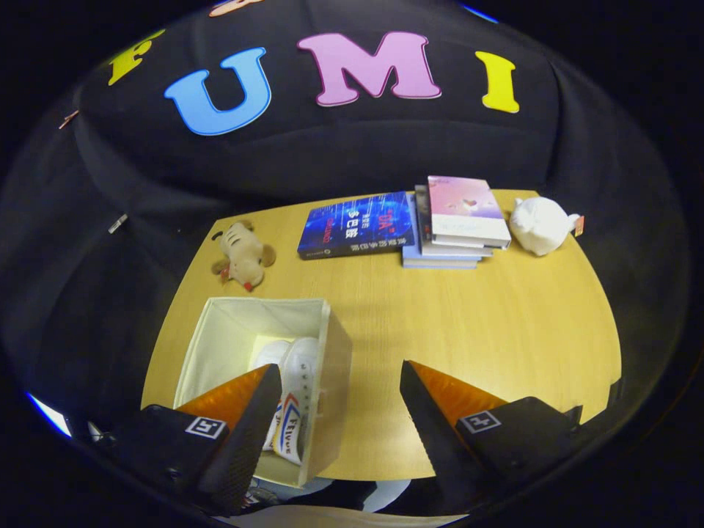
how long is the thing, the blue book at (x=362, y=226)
265 mm
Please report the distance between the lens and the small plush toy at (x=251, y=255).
564 mm
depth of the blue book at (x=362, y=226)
532 mm
